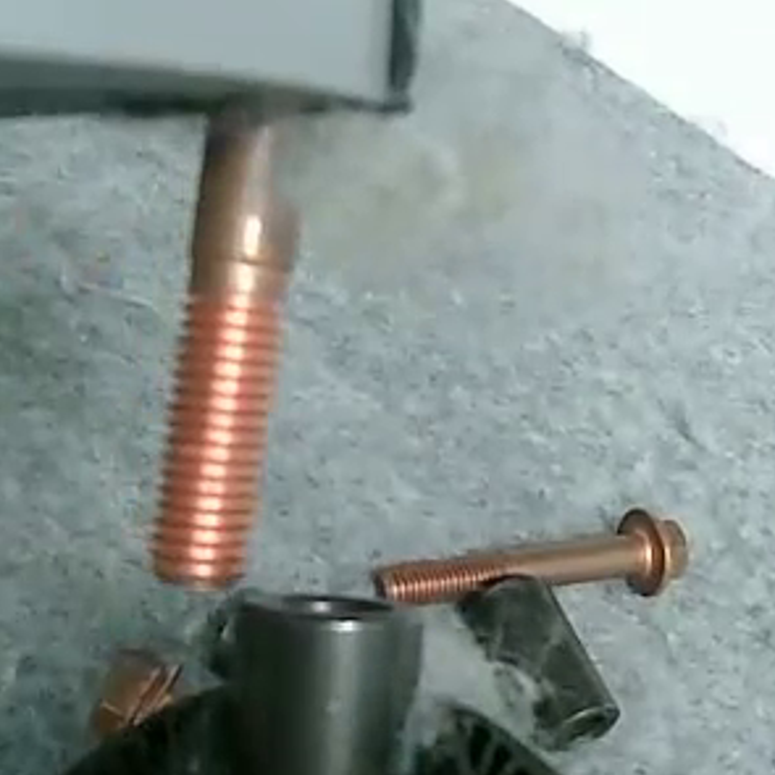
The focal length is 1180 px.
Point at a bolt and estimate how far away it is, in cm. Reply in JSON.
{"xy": [524, 566], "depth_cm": 25.7}
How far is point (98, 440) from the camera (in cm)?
25.4
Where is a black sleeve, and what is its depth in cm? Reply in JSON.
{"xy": [313, 650], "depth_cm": 10.7}
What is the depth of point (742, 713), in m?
0.260
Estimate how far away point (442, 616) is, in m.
0.249
